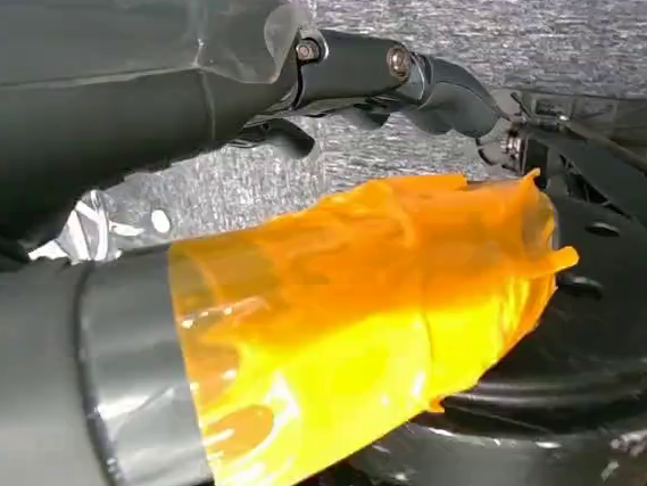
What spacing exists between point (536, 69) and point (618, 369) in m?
0.594

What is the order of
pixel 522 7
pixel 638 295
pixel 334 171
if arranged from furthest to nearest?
pixel 334 171
pixel 522 7
pixel 638 295

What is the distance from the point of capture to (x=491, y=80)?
616 mm

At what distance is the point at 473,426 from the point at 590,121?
57.9 centimetres

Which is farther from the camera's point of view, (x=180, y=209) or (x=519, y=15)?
(x=180, y=209)

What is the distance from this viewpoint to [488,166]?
0.660 m

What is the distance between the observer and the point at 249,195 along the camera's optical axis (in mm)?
909

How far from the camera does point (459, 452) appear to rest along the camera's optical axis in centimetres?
8.0

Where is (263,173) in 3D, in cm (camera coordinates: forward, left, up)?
(87.4, 10.3, 12.2)

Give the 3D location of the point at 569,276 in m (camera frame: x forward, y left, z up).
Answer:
(0.101, -0.054, -0.007)

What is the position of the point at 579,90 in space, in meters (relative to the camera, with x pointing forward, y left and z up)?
(0.564, -0.311, 0.186)

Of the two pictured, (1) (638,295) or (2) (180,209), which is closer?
(1) (638,295)

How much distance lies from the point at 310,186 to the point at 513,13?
15.88 inches

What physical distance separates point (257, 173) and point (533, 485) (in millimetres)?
833

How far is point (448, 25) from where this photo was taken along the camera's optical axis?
2.046 feet

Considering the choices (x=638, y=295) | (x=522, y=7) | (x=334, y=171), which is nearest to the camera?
(x=638, y=295)

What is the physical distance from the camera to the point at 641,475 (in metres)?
0.082

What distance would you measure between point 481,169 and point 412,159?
0.342ft

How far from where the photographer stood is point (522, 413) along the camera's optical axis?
0.080 meters

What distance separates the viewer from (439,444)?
8.0cm

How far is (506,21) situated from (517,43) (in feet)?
0.101

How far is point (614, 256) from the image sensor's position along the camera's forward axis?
10.9 centimetres
